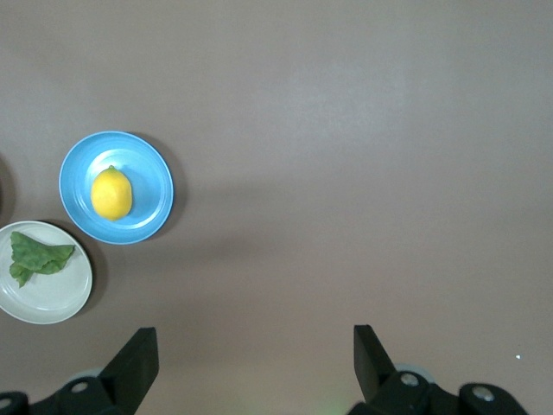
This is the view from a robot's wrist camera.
How far from the camera would you say the lemon at (111, 194) is? In cm, please.
Answer:
54.0
From the lemon at (111, 194), how far is the point at (459, 282)? In cm, please.
Answer:
64.4
How far is the point at (209, 362) to the point at (34, 276)? In cm, please.
Answer:
37.2
If I drew a straight line from the point at (196, 349) to the point at (242, 280), how long would it be? In cm, please.
Answer:
17.5
Distance of the point at (196, 349) from camera < 130 centimeters? (yes/no)
Answer:
Yes.
Let me know the depth of the point at (34, 276). In cm, please.
Answer:
62.2
What's the distance to the point at (525, 177) from the camera position? In cm, please.
Answer:
59.6
the depth at the point at (242, 280)? In cm, please.
Answer:
63.4
